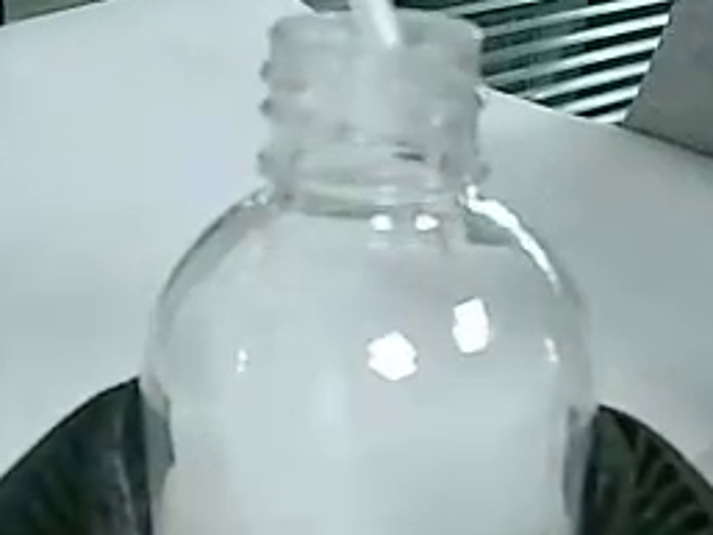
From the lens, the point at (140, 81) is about 63 cm away.
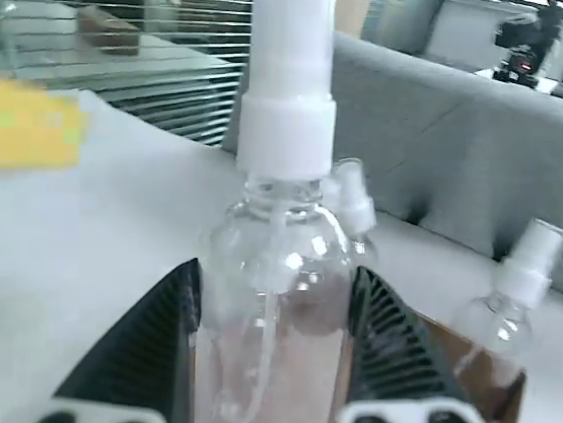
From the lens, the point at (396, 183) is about 47 cm away.
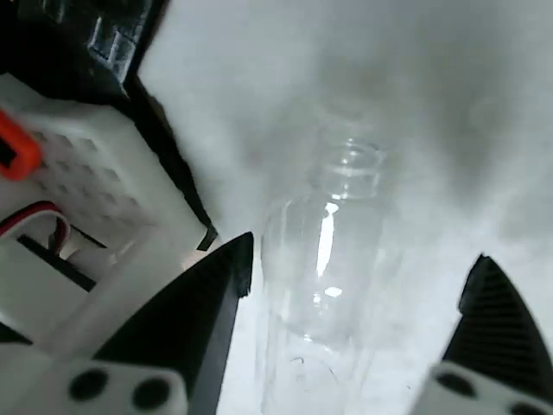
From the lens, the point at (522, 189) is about 13 cm away.
